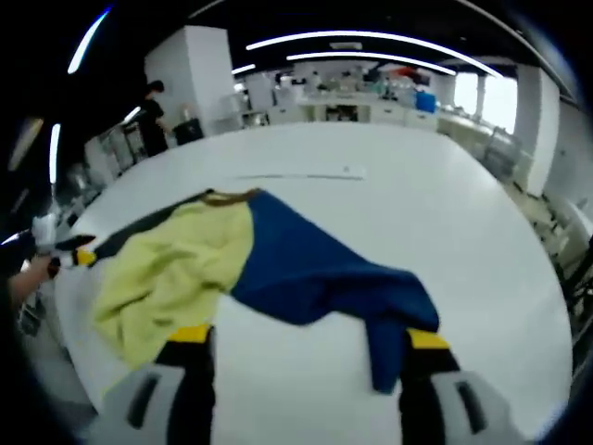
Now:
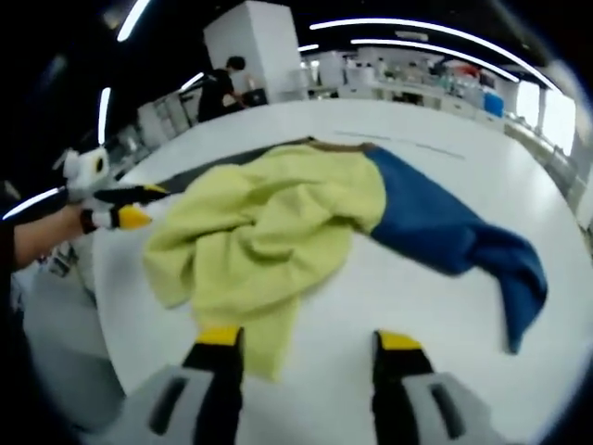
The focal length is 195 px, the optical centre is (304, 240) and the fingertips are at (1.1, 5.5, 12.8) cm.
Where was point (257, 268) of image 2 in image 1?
[158, 329]
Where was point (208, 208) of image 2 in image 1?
[126, 281]
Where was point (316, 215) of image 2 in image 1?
[186, 286]
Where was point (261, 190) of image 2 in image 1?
[159, 260]
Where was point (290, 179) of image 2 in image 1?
[172, 252]
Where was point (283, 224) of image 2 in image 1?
[164, 297]
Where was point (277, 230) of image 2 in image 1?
[161, 302]
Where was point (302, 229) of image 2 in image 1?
[179, 298]
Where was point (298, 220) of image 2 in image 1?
[173, 292]
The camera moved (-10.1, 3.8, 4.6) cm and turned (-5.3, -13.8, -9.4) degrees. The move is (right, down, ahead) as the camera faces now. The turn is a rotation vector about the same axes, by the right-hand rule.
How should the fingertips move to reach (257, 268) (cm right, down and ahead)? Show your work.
Match in image 1: (158, 329)
Lens distortion: too large to triangulate
Estimated depth ≈ 17.0 cm
Right of the camera = (x - centre x) × depth / focal length = (257 - 304) × 17.0 / 195 = -4.1 cm
Down from the camera = (y - centre y) × depth / focal length = (268 - 240) × 17.0 / 195 = 2.4 cm
Offset = (right, down, depth) - fingertips = (-4.1, 2.4, 17.0) - (1.1, 5.5, 12.8) = (-5.2, -3.1, 4.2) cm
Between the fingers? no
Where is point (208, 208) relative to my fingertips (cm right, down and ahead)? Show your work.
Match in image 1: (126, 281)
Lens distortion: too large to triangulate
Estimated depth ≈ 19.5 cm
Right of the camera ≈ -10.7 cm
Down from the camera ≈ -3.6 cm
Offset = (right, down, depth) - fingertips = (-10.7, -3.6, 19.5) - (1.1, 5.5, 12.8) = (-11.8, -9.1, 6.7) cm
Between the fingers? no
